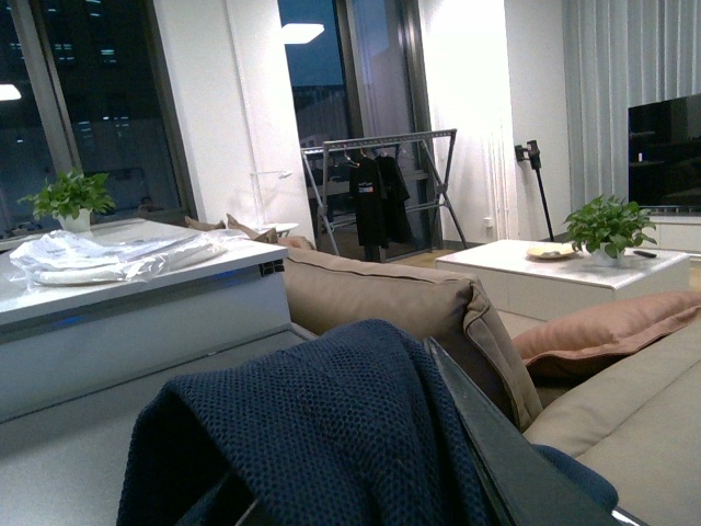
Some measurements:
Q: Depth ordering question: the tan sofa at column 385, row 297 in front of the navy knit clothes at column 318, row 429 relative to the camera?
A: no
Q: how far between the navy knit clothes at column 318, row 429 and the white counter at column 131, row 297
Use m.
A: 0.587 m
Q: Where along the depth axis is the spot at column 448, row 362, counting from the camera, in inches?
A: 3.5 in
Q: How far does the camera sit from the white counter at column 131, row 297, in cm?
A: 58.1 cm
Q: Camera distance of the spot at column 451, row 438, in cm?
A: 7.0 cm
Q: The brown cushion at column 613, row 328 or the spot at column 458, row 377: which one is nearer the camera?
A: the spot at column 458, row 377
